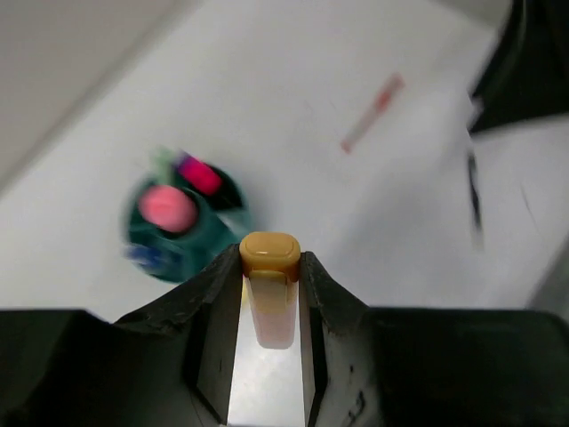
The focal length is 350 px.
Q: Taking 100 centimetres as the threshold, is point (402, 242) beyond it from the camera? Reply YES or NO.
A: NO.
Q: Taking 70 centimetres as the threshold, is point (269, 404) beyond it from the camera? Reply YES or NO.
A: NO.
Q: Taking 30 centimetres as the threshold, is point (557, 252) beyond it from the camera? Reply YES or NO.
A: YES.
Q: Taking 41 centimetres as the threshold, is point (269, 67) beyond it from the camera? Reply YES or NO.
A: YES.
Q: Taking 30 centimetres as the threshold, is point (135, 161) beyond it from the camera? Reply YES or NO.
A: YES.
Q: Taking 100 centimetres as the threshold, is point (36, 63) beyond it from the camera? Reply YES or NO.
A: NO.
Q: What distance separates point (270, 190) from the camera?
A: 49.7 centimetres.
